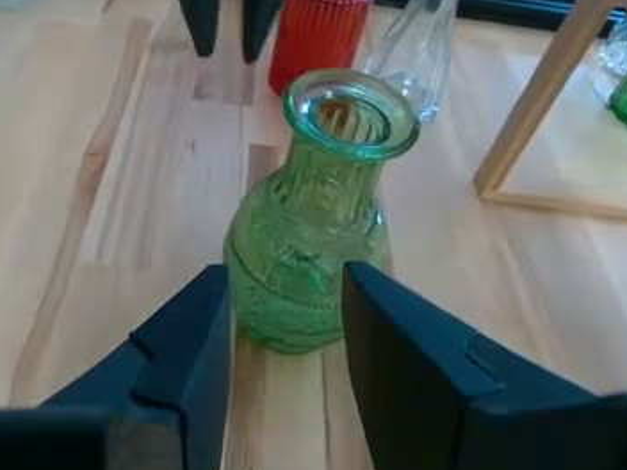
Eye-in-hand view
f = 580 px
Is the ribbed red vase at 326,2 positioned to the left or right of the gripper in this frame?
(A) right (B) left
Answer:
A
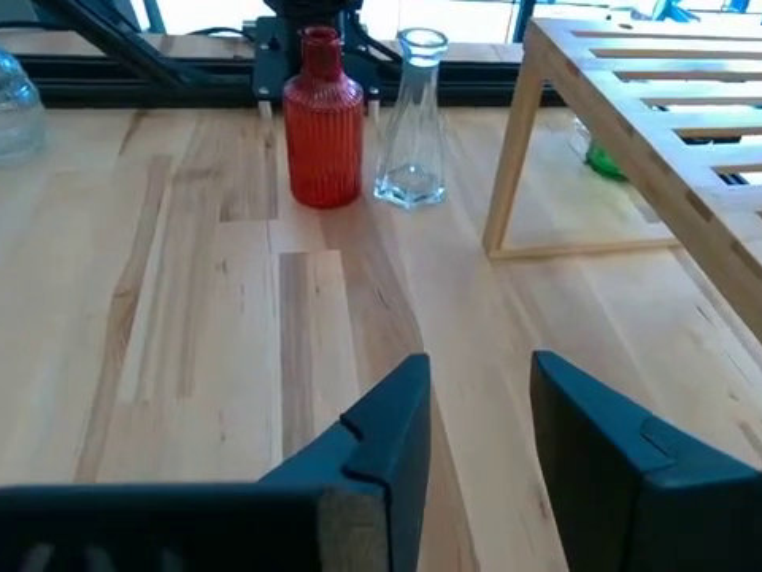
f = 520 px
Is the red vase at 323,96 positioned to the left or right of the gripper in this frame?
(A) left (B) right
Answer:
A
